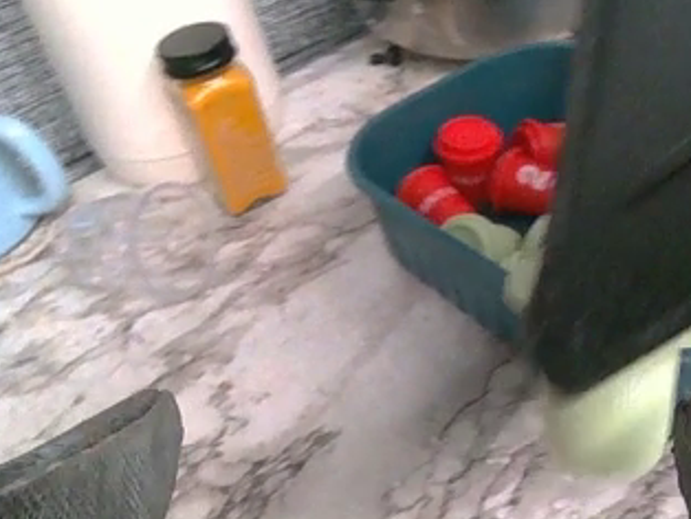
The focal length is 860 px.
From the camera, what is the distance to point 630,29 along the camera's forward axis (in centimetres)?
13.3

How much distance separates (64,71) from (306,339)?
0.774 ft

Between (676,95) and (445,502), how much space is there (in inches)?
9.99

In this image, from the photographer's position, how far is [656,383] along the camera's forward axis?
154 millimetres

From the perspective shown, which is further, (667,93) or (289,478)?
(289,478)

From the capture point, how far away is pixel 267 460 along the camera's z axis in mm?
391

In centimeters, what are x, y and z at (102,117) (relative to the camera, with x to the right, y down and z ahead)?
(-14.8, -8.7, 55.4)

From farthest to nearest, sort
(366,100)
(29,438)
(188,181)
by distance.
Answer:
(366,100), (188,181), (29,438)

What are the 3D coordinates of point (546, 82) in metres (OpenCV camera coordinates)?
(0.117, -0.103, 0.497)

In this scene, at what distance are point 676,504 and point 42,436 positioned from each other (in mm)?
300

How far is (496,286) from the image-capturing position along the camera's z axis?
0.37m

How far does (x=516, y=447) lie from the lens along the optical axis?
1.192 ft

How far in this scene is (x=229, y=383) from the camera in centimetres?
43.3

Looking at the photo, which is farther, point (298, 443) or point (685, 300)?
point (298, 443)

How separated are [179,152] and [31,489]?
0.47m

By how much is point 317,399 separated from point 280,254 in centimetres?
11.8

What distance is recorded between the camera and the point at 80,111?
0.56 metres

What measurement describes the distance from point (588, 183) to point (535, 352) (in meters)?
0.03

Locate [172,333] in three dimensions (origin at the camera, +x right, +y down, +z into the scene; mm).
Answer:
(-91, 40, 472)

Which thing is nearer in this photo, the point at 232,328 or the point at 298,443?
the point at 298,443

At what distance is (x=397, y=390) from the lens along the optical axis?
405 millimetres

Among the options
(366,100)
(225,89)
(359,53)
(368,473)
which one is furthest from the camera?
(359,53)

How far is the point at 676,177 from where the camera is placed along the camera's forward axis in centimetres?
13.4
